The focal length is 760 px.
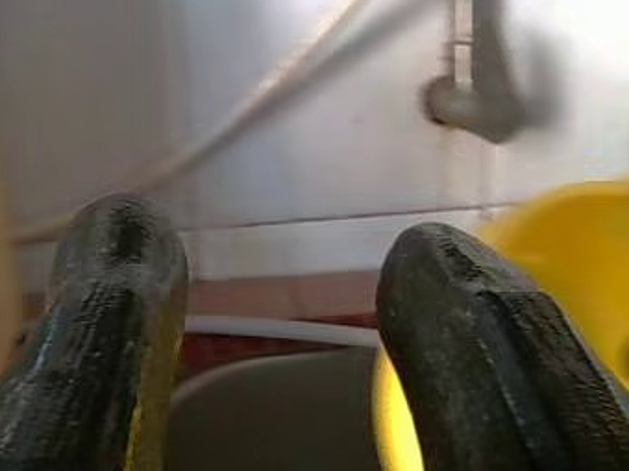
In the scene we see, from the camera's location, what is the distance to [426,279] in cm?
8.7

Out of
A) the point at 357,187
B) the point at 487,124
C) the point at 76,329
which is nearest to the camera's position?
the point at 76,329

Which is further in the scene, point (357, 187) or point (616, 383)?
point (357, 187)

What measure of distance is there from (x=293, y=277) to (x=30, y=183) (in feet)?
0.575

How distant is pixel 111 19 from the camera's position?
420 mm

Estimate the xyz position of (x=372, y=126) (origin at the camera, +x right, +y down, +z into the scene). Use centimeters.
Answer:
(3.4, -6.8, 47.0)

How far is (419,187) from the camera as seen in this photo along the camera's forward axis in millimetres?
489

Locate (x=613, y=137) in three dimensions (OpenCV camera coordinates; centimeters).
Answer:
(19.2, -6.4, 50.5)

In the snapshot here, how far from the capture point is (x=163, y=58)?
432 millimetres

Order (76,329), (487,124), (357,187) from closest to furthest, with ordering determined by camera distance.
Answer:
(76,329) → (487,124) → (357,187)

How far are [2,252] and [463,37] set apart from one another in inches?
11.65

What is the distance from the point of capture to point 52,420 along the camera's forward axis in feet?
0.188

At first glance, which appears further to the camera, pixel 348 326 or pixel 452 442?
pixel 348 326

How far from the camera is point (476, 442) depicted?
2.77 inches

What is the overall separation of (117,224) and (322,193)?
0.389 meters

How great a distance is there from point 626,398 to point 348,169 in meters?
0.412

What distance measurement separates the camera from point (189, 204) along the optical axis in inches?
18.11

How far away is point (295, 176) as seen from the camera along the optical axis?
1.540 feet

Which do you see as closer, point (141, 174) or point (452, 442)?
point (452, 442)

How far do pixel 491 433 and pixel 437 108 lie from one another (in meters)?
0.422

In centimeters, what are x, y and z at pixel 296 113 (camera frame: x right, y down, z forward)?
(-1.3, -7.5, 45.8)

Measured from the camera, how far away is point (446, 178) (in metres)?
0.491

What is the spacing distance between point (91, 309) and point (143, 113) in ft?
1.271
